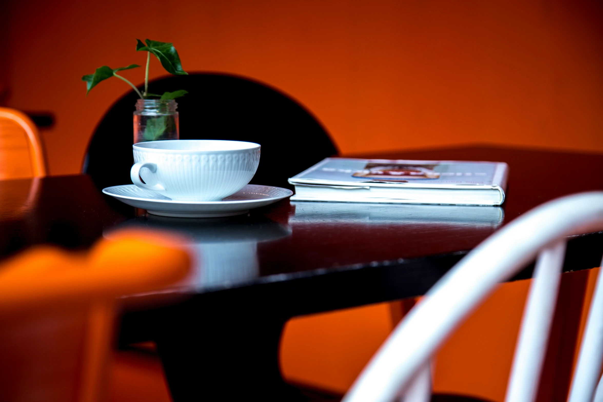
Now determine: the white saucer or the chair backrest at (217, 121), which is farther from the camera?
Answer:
The chair backrest
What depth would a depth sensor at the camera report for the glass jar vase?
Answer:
955 mm
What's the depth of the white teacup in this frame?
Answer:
794 mm
